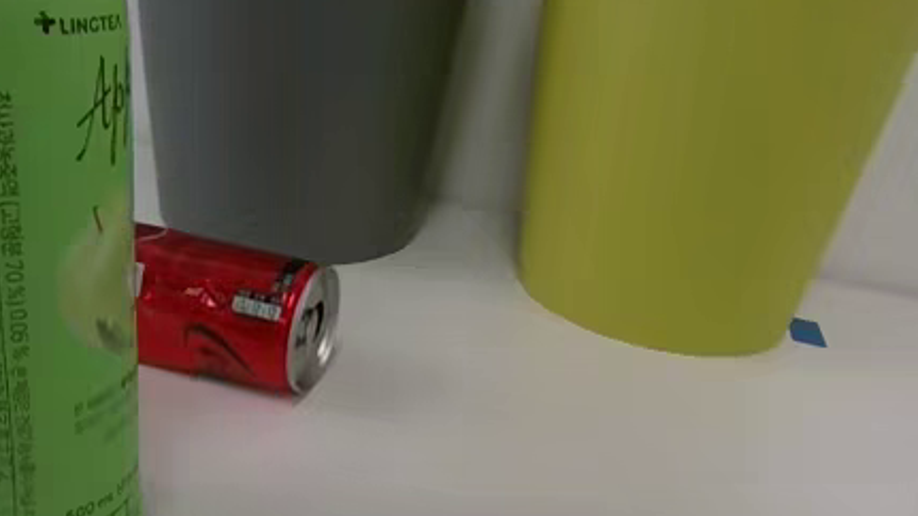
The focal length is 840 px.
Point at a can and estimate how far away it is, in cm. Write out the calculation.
Position in the image: (190, 305)
Edges: (216, 375), (243, 248)
Apparent size = √((243 − 216)² + (375 − 248)²) = 130 px
True size ≈ 5.1 cm
Depth = focal length × true size ÷ apparent size = 840 × 5.1 ÷ 130 = 33.0 cm
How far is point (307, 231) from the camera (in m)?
0.454
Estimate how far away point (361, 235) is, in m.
0.470
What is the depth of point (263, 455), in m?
0.300
